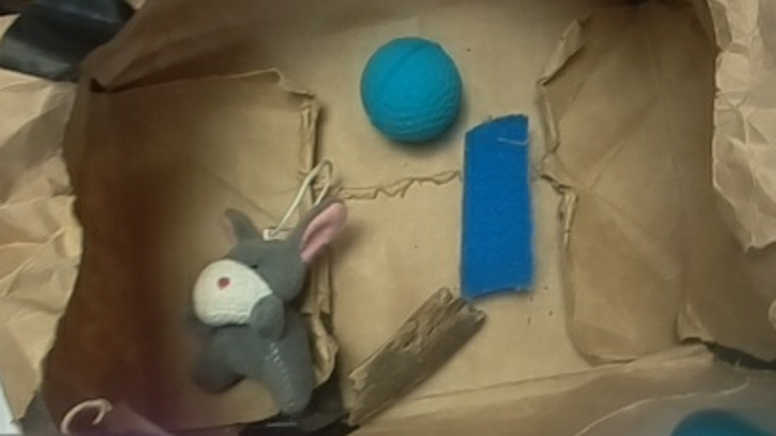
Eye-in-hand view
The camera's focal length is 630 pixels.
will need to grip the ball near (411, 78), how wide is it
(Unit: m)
To fit around the ball near (411, 78), the fingers should spread 0.039 m.
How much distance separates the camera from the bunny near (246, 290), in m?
The bunny near (246, 290) has a depth from the camera of 0.223 m.
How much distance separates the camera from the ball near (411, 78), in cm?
The camera sees the ball near (411, 78) at a depth of 24.2 cm.
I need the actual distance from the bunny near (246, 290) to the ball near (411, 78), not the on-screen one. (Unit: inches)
The actual distance between the bunny near (246, 290) and the ball near (411, 78) is close to 4.0 in.
